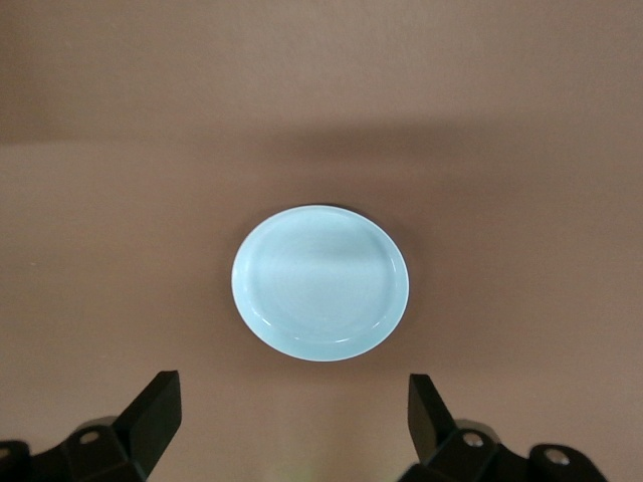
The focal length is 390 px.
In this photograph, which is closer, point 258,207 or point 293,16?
point 293,16

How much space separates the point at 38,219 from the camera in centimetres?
42.0

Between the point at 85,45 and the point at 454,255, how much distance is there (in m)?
0.403

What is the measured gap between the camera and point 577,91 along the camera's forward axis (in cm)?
33.3

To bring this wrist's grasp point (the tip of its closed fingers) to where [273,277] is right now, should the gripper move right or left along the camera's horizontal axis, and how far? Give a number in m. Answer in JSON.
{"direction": "left", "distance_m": 0.044}

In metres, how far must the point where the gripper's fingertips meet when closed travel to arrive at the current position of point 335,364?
0.311

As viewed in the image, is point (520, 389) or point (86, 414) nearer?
point (520, 389)

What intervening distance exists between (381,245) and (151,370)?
33.1 centimetres

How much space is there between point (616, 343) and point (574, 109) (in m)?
0.262

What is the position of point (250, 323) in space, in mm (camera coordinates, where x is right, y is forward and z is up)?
(-82, 433, -91)

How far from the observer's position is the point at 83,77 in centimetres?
36.1

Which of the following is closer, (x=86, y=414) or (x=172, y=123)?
(x=172, y=123)

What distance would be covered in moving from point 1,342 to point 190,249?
29.8 centimetres

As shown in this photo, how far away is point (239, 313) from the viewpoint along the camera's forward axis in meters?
0.447

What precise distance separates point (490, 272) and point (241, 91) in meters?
0.304

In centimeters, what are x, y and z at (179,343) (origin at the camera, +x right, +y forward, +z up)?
(-17.5, 46.9, -12.3)

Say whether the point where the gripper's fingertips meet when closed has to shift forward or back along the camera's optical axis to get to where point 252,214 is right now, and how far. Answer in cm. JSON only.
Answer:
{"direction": "forward", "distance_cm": 23.6}

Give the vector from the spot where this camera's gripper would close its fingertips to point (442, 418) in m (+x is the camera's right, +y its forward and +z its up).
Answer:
(0.047, -0.047, 0.007)

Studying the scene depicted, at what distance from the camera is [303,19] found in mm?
329

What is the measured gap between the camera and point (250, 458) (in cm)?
53.3

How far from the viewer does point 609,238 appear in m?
0.379

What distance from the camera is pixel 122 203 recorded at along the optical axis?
1.331 feet

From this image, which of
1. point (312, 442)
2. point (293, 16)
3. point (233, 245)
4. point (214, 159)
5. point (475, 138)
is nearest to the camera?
point (293, 16)

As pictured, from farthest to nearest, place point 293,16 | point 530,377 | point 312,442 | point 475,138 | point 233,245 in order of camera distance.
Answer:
point 312,442, point 530,377, point 233,245, point 475,138, point 293,16

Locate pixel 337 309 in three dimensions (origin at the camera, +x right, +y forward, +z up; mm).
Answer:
(14, 432, -75)

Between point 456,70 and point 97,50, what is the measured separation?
0.322 metres

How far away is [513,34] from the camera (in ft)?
1.053
